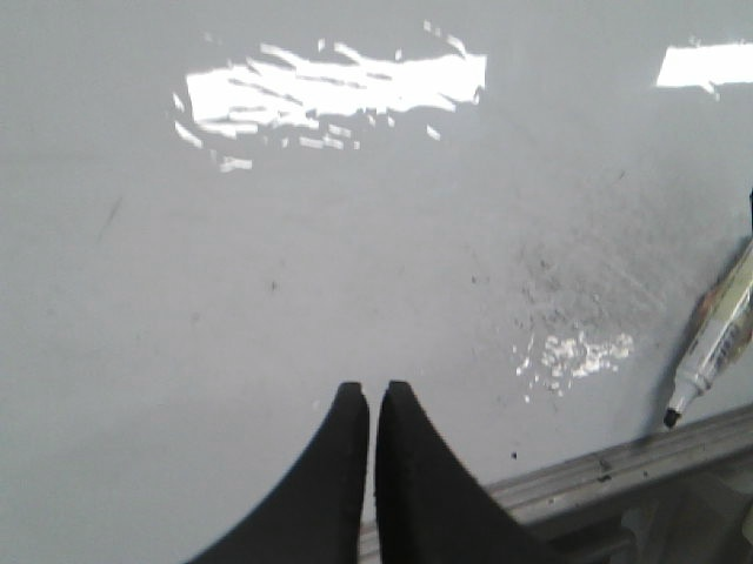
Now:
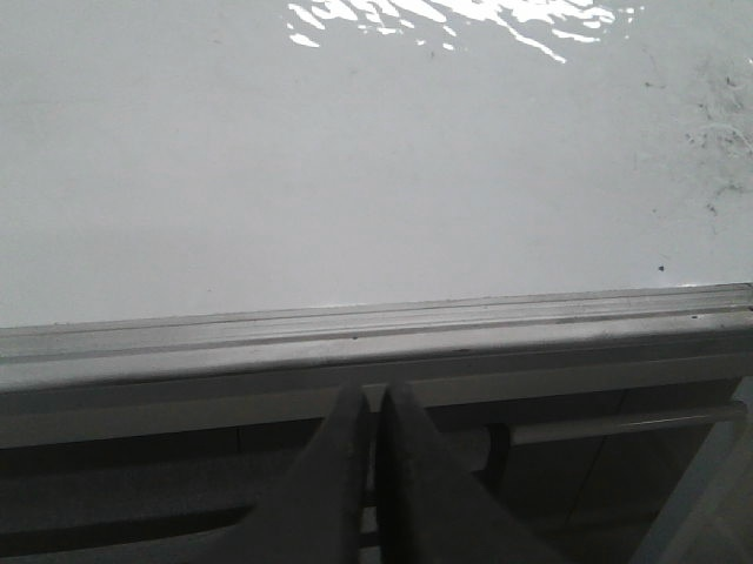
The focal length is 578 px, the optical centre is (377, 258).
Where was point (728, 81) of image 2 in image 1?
[543, 264]
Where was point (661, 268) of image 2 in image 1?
[514, 455]
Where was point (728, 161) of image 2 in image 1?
[556, 338]
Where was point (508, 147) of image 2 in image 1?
[353, 363]
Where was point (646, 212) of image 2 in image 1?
[491, 402]
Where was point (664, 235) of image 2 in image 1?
[511, 422]
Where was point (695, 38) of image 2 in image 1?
[509, 230]
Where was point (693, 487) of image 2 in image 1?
out of view
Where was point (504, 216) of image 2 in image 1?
hidden
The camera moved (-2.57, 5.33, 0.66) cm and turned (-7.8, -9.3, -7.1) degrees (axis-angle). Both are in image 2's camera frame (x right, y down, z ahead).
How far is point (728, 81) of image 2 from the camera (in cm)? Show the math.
In image 1: (543, 264)
Lens distortion: small
Corrected for the turn = (543, 264) rotated by (7.8, 9.3, 7.1) degrees = (655, 211)
Shift in y = 211 − 81 = 130 px
Pixels from centre = 211 − 258 = -47 px
Depth = (focal length × move down − pixels from centre × move ahead) ÷ shift = (578 × 5.33 − (-47) × 0.66) ÷ 130 = (3080.74 − (-31.02)) ÷ 130 = 3111.76 ÷ 130 = 23.9 cm
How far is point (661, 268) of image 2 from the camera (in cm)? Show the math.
In image 1: (514, 455)
Lens distortion: small
Corrected for the turn = (514, 455) rotated by (7.8, 9.3, 7.1) degrees = (589, 399)
Shift in y = 399 − 268 = 131 px
Pixels from centre = 399 − 258 = 141 px
Depth = (focal length × move down − pixels from centre × move ahead) ÷ shift = (578 × 5.33 − 141 × 0.66) ÷ 131 = (3080.74 − 93.06) ÷ 131 = 2987.68 ÷ 131 = 22.8 cm
